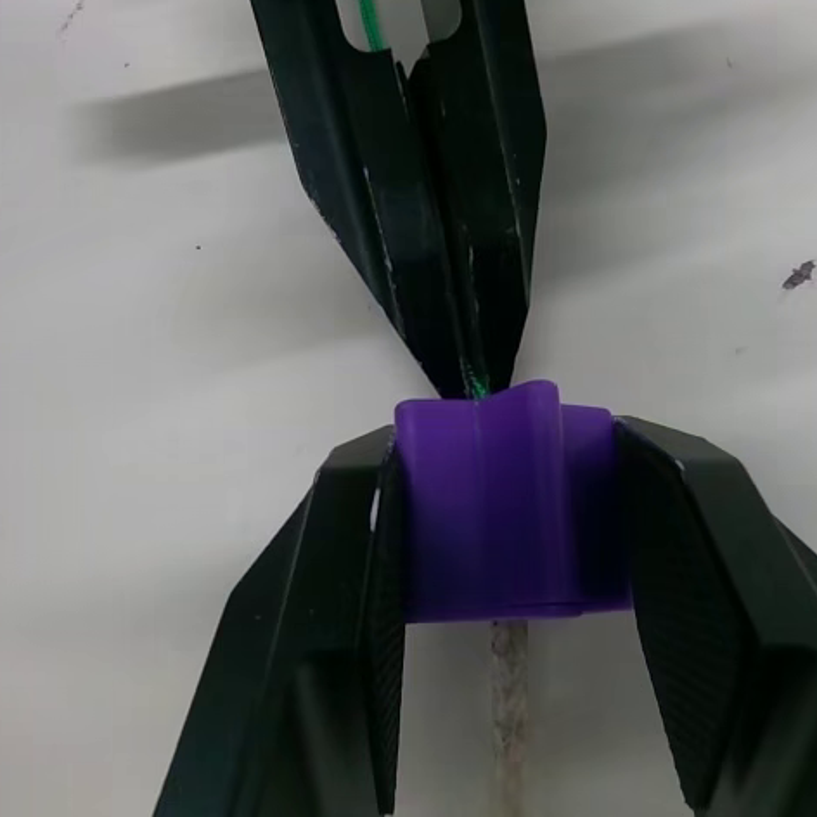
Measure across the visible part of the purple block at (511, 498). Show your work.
True size ≈ 2.7 cm
Edges: (506, 389), (517, 618)
Size in pixels = sqrt((517 - 506)^2 + (618 - 389)^2) = 229 px
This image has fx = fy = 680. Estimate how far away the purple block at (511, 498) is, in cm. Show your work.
Depth = focal length * true size / size in pixels = 680 * 2.7 / 229 = 8.0 cm
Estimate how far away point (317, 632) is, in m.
0.060
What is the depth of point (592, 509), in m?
0.087
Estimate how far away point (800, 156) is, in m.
0.128
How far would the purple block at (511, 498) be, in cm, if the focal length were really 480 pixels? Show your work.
Depth = focal length * true size / size in pixels = 480 * 2.7 / 229 = 5.7 cm
